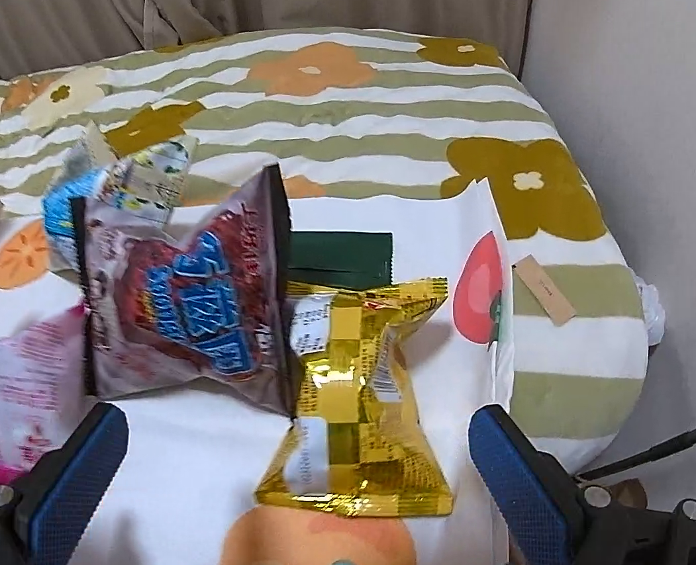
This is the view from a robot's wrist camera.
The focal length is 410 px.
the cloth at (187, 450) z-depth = 17.9 cm
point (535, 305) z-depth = 43.6 cm
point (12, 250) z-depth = 26.2 cm
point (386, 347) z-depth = 17.4 cm
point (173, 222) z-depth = 28.1 cm
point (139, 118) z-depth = 72.0 cm
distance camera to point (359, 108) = 72.2 cm
